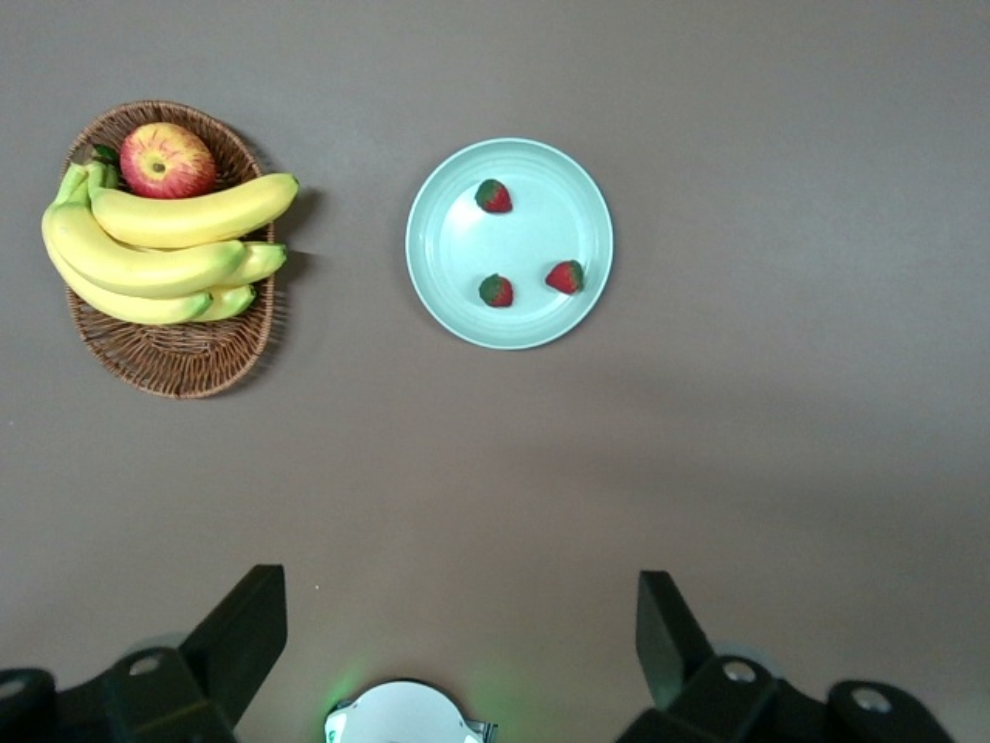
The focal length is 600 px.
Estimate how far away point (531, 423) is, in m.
0.64
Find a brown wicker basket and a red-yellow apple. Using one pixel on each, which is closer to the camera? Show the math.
Brown wicker basket: pixel (186, 369), depth ≈ 60.9 cm
Red-yellow apple: pixel (164, 158), depth ≈ 51.2 cm
Depths: 51.2 < 60.9
Closer: red-yellow apple
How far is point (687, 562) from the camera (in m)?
0.67
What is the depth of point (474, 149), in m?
0.56
